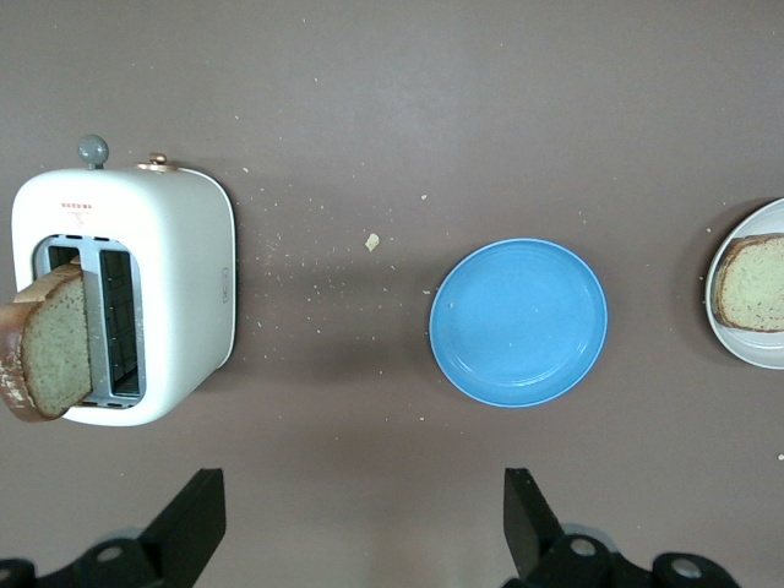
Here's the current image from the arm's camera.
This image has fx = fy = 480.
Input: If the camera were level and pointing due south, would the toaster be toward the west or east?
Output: east
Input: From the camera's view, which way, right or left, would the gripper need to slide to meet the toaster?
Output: left
